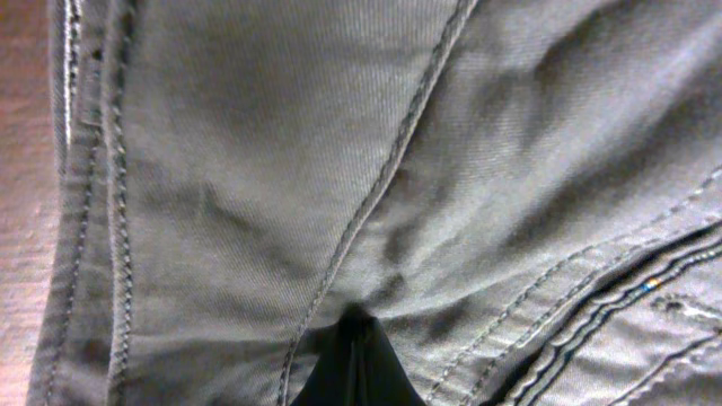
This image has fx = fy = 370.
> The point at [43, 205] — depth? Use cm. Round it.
The distance between the lens and the point at [43, 205] is 7cm.
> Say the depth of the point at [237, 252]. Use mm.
Relative to the camera, the point at [237, 252] sits at a depth of 83mm.
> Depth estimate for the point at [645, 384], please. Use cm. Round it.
The estimated depth of the point at [645, 384] from the camera is 12cm.
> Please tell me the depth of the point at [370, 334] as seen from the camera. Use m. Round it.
From the lens, the point at [370, 334] is about 0.08m away.
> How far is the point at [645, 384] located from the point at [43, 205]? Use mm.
The vector from the point at [645, 384] to the point at [43, 205] has a length of 175mm.
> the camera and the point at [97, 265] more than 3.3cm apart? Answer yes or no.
yes
